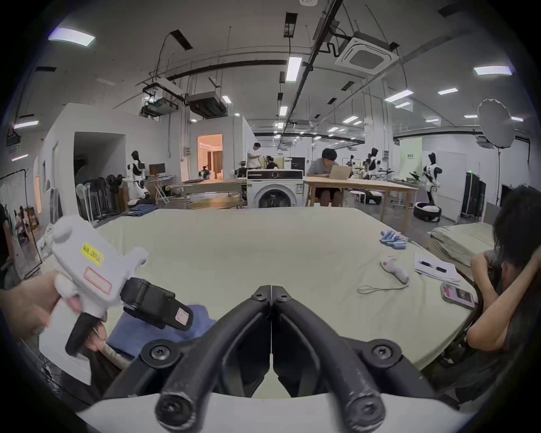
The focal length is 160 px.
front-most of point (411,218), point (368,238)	Point (368,238).
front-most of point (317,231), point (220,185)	Point (317,231).
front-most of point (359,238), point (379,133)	Point (359,238).
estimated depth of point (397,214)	298cm.
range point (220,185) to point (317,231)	127cm.
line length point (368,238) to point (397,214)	338cm.
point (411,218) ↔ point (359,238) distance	336cm.
